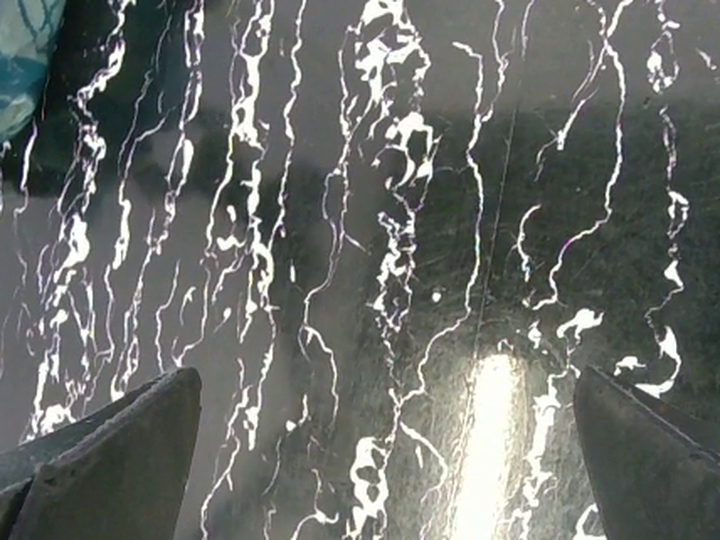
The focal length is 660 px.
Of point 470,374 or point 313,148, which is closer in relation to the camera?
point 470,374

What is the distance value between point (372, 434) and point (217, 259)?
0.167 metres

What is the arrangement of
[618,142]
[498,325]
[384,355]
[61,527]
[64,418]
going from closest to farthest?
[61,527]
[618,142]
[498,325]
[384,355]
[64,418]

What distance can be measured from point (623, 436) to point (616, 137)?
0.243m

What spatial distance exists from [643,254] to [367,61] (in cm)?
20.5

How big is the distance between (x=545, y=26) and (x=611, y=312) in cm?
15.7

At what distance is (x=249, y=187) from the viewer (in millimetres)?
451

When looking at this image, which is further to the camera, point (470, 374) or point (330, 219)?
point (330, 219)

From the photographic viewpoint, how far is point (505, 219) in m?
0.352

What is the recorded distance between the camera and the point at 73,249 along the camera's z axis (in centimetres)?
54.4

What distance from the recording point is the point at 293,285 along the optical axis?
1.382 feet

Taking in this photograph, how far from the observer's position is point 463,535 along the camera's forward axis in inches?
13.47

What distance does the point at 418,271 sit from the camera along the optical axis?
14.78 inches

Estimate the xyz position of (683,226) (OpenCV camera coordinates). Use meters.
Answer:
(0.153, -0.021, 0.303)

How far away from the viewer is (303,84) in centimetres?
43.6

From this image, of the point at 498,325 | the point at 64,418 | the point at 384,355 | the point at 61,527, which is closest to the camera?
the point at 61,527

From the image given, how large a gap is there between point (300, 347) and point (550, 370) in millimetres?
159

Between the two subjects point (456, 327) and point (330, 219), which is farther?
point (330, 219)

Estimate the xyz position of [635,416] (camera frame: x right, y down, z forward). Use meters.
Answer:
(0.048, 0.025, 0.111)

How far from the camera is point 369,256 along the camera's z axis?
0.394m

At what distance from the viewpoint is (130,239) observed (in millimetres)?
509

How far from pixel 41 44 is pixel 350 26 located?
0.973 ft

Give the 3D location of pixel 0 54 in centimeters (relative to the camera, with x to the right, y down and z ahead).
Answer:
(-27.6, -16.5, 52.4)
